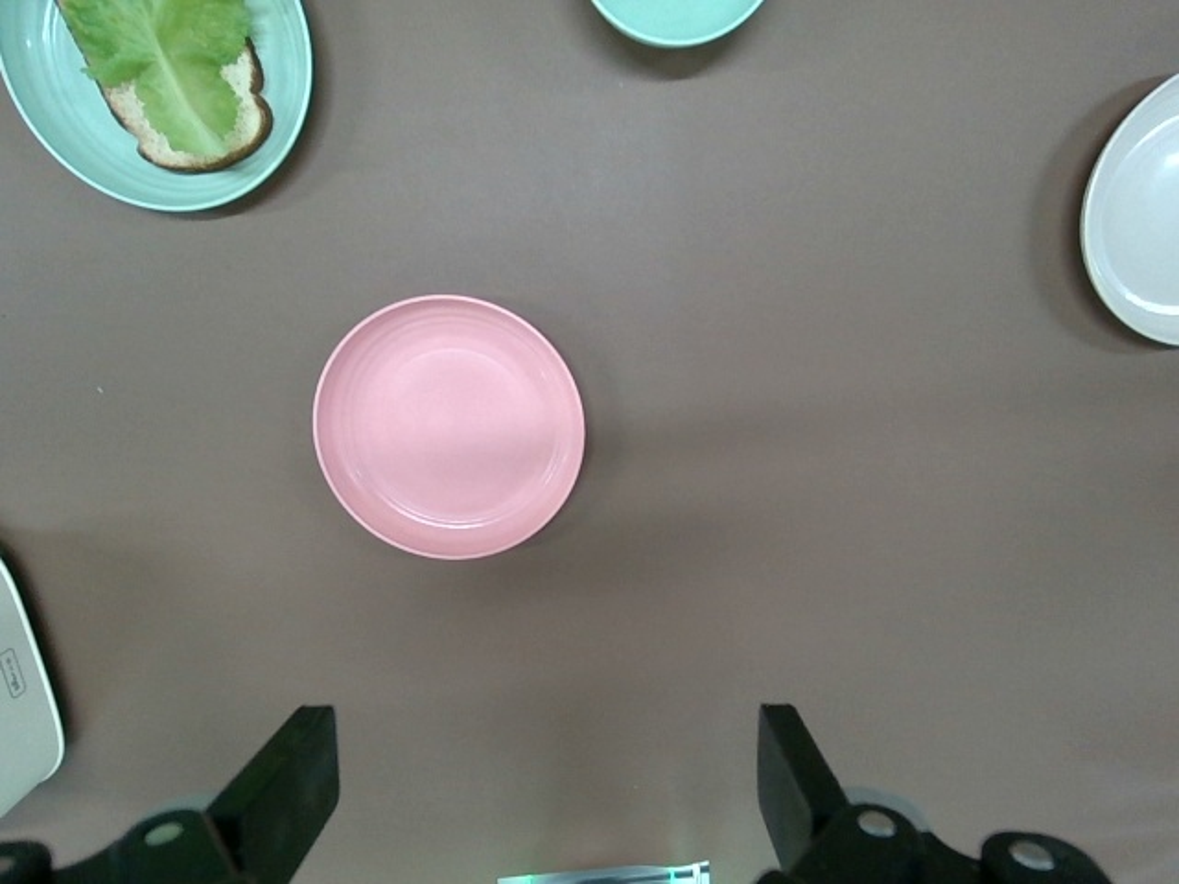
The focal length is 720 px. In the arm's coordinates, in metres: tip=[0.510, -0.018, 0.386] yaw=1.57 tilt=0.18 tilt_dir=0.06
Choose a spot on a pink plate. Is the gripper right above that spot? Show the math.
Pink plate: at (448, 409)
Going straight down, the gripper lands at: (573, 401)
Offset right in the image ≈ -0.095 m
Offset up in the image ≈ -0.007 m
Image right, in the arm's axes = (cos(yaw), sin(yaw)) = (cos(1.57), sin(1.57)) = (0.001, 1.000)
Image up, in the arm's axes = (-sin(yaw), cos(yaw)) = (-1.000, 0.001)
Move = offset right × image right + offset up × image up = -0.095 × (0.001, 1.000) + (-0.007) × (-1.000, 0.001) = (0.007, -0.095) m
Goal = tip + move = (0.510, -0.018) + (0.007, -0.095) = (0.517, -0.113) m
Length of the move = √(0.007² + (-0.095)²) = 0.095 m
Lined up (within 0.02 m)? 0.095 ≥ 0.02, so no
